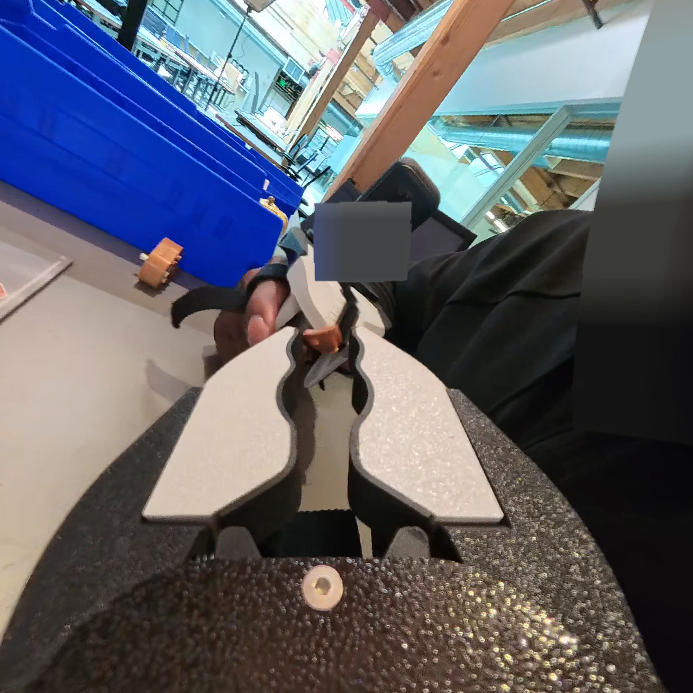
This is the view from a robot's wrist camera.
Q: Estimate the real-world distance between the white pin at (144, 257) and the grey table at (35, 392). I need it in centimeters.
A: 15.8
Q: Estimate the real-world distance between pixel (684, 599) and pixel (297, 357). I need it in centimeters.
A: 23.0
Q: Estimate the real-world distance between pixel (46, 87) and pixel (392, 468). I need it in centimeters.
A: 34.3
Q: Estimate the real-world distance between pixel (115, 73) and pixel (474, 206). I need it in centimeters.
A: 318.1
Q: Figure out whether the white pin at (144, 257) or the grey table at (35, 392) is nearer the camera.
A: grey table
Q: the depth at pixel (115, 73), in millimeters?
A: 382
